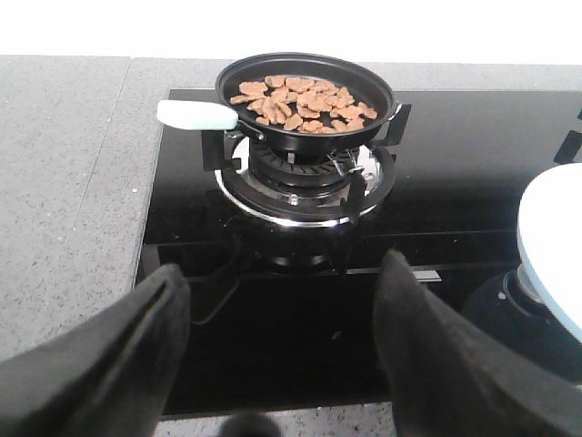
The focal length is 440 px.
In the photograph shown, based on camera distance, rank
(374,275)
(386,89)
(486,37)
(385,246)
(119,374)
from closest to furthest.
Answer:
1. (119,374)
2. (374,275)
3. (385,246)
4. (386,89)
5. (486,37)

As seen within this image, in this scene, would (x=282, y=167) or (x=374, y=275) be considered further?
(x=282, y=167)

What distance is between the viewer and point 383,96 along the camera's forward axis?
42.6 cm

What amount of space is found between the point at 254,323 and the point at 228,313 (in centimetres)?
2.1

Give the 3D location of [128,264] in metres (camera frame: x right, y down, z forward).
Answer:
(-0.132, 0.053, 0.362)

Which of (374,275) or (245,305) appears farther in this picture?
(374,275)

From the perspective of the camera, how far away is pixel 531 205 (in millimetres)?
322

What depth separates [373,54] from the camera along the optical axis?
0.69 meters

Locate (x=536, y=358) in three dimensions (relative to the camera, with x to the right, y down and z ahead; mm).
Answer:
(173, 113, 319)

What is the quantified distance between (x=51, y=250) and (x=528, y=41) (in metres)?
0.73

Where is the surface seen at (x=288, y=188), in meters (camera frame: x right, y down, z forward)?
(-0.003, -0.009, 0.413)

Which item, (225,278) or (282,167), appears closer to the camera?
(225,278)

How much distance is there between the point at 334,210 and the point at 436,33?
1.393 ft

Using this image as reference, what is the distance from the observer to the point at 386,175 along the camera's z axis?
45.5cm

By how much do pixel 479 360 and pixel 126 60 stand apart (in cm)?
66.2

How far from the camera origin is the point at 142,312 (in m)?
0.09

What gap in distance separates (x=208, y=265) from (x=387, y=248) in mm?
154

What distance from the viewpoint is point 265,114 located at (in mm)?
408

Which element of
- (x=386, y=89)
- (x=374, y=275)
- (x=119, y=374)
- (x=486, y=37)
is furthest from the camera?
(x=486, y=37)

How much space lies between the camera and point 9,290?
1.104ft

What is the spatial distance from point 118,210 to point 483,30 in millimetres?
595

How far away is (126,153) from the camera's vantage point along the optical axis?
47.6 centimetres

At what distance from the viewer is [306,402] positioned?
11.20 inches
